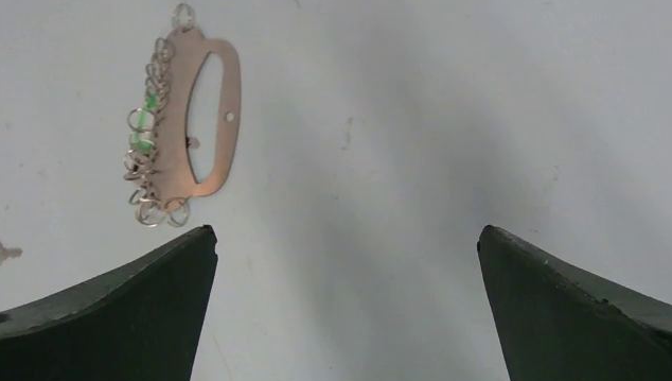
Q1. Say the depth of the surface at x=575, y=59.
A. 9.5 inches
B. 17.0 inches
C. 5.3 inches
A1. A

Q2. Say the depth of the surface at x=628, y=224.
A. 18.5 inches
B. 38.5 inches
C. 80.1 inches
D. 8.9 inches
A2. D

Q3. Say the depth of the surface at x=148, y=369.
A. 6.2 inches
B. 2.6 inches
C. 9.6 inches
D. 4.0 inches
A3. D

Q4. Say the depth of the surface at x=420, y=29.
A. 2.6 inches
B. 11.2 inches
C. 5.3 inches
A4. B

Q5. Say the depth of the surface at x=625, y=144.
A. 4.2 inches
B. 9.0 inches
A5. B

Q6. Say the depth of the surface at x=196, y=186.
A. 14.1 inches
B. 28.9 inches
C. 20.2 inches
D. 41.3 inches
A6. A

